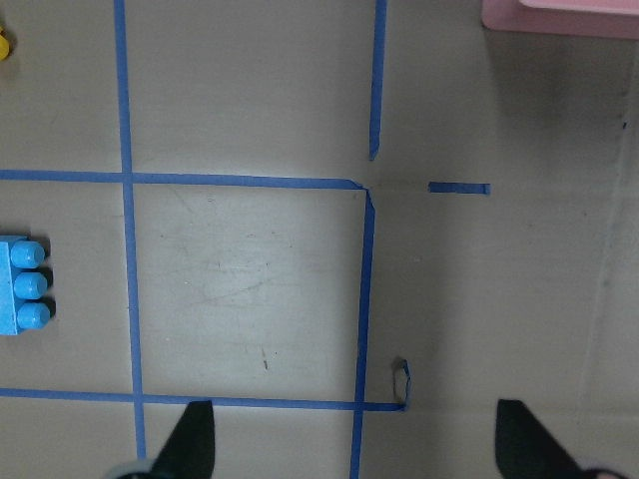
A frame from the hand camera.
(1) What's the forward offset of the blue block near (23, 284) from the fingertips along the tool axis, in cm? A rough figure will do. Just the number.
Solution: 29
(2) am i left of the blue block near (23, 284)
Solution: no
